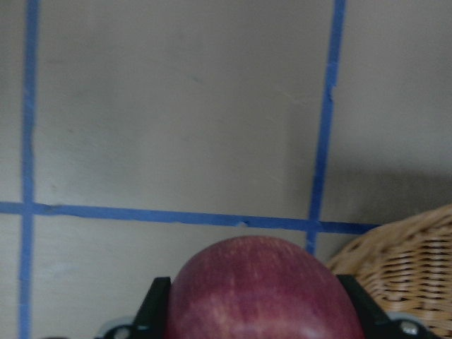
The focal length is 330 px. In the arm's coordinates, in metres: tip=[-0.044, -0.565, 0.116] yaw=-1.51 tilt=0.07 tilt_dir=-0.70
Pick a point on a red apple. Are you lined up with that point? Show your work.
Red apple: at (247, 287)
Where the gripper would land: (251, 287)
Gap right in the image ≈ -0.005 m
Gap up in the image ≈ 0.011 m
Image right, in the arm's axes = (cos(yaw), sin(yaw)) = (cos(-1.51), sin(-1.51)) = (0.061, -0.998)
Image up, in the arm's axes = (-sin(yaw), cos(yaw)) = (0.998, 0.061)
Move = gap right · image right + gap up · image up = -0.005 · (0.061, -0.998) + 0.011 · (0.998, 0.061) = (0.011, 0.006) m
New position = tip + move = (-0.044, -0.565) + (0.011, 0.006) = (-0.033, -0.559) m
Distance to move = √(0.011² + 0.006²) = 0.013 m
Lined up (within 0.02 m)? 0.013 < 0.02, so yes
